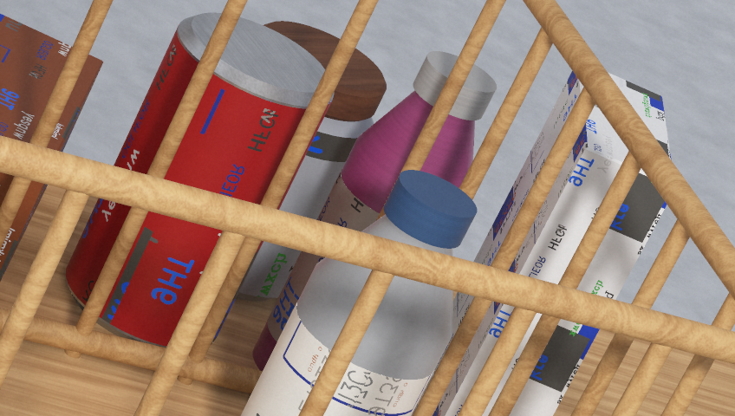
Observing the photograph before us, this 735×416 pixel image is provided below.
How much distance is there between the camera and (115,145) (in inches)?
144.49

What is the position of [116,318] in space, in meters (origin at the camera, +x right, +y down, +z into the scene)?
(-0.098, 0.043, 1.271)

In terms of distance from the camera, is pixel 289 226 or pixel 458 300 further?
pixel 458 300

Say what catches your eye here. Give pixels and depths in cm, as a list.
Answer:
- can [206,157]: 124.2 cm

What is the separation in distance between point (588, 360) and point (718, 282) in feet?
8.781

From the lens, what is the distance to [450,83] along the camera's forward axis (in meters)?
1.233

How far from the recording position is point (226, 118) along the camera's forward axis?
1.236m

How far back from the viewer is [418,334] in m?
1.133

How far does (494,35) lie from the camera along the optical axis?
4571 mm

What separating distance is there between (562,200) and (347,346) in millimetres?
275

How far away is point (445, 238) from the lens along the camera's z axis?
3.703 ft

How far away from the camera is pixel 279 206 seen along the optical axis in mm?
1276

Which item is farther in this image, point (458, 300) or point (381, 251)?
point (458, 300)

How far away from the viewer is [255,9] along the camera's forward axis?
13.918ft

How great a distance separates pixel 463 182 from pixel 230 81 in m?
0.099

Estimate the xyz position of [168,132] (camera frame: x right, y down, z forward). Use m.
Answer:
(-0.074, -0.028, 1.210)

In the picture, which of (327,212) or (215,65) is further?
(327,212)

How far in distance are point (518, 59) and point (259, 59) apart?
10.781 feet
